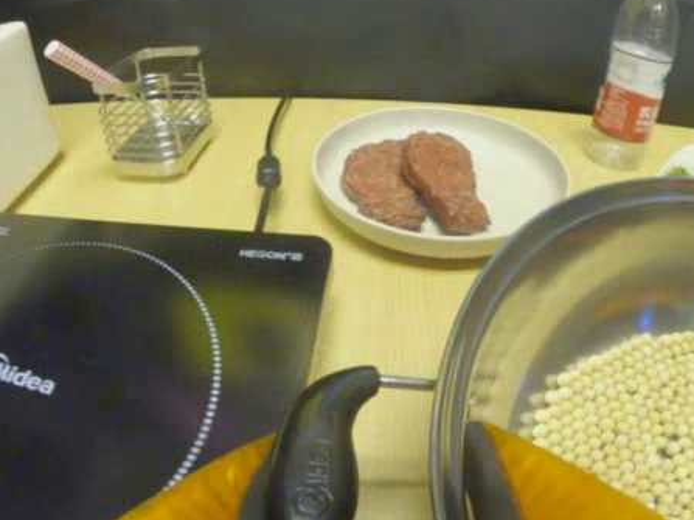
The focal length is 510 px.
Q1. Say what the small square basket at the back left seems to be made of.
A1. metal wire

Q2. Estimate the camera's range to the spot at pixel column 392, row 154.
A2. Somewhere near 16.9 inches.

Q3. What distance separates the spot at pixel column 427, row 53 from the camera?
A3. 20.7 inches from the camera.

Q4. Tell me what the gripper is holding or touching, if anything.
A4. The gripper's fingers are on either side of the black handle on the metal pot, apparently taking hold of it.

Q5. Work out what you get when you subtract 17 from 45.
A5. 28

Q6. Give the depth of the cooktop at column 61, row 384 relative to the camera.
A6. 8.0 inches, roughly.

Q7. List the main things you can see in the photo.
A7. induction cooktop, metal pot, pale round beads, plate, two brown meat-like pieces, wire basket, plastic bottle, table

